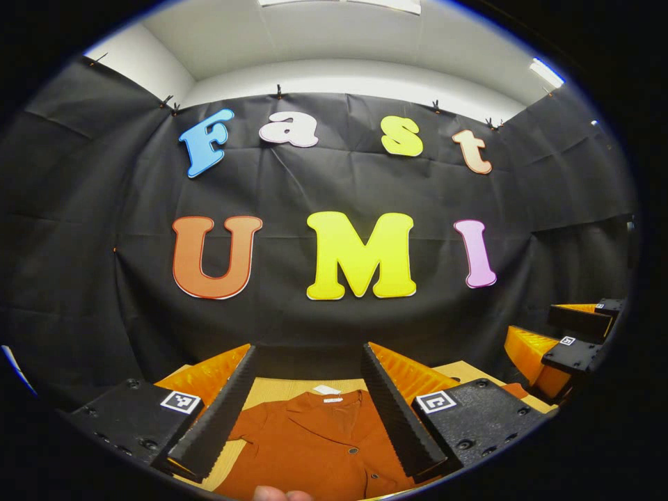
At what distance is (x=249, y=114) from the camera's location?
697 millimetres

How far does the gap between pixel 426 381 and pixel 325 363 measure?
65.4cm

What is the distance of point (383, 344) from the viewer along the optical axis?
2.154ft

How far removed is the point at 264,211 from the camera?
656 millimetres

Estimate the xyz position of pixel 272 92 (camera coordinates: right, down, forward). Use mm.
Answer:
(-252, -806, 730)

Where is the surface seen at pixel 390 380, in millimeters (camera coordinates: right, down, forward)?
(30, 73, 91)

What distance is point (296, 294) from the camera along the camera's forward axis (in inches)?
24.98

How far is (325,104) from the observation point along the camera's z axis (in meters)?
0.748

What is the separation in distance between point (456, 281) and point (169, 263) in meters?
0.988

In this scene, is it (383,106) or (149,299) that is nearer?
(149,299)

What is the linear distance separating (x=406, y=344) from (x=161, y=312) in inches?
33.87

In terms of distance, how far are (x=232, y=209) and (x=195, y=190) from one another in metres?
0.179

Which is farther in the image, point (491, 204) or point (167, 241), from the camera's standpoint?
point (491, 204)

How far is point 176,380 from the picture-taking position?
0.231 ft

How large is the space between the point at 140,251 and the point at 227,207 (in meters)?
0.390

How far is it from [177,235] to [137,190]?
32.4cm

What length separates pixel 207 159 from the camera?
651mm

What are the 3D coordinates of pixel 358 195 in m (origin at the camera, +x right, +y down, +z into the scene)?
(0.079, -0.201, 0.693)

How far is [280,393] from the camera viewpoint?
1.823 ft

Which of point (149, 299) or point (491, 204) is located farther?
point (491, 204)

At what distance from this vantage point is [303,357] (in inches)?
24.78
